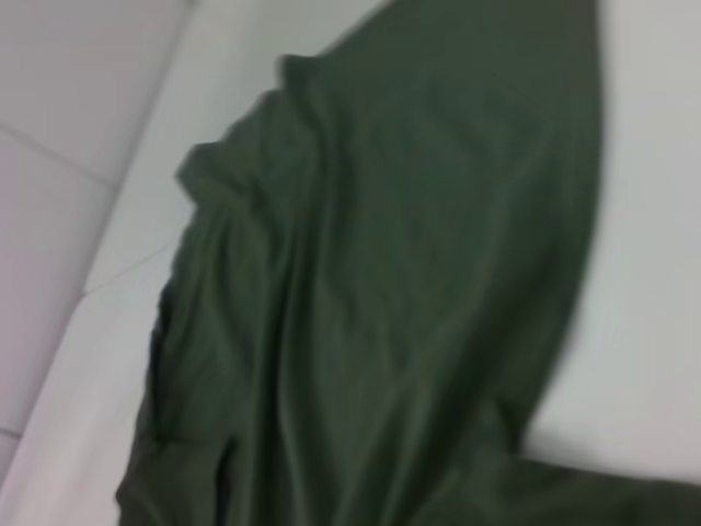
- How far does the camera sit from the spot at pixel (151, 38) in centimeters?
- 115.2 cm
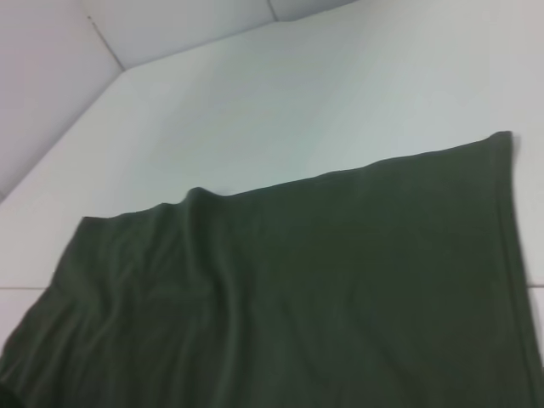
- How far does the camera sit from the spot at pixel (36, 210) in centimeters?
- 77.6 cm
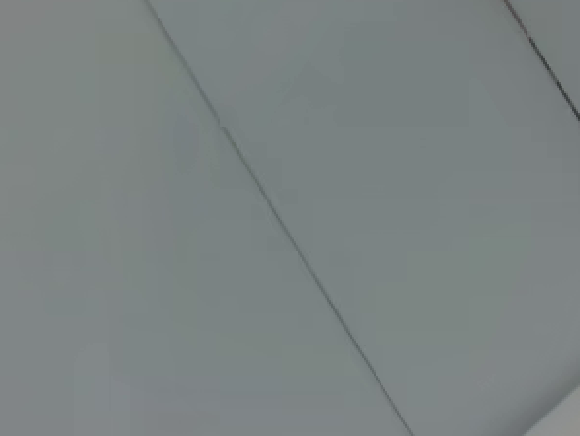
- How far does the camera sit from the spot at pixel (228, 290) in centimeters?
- 105.3 cm
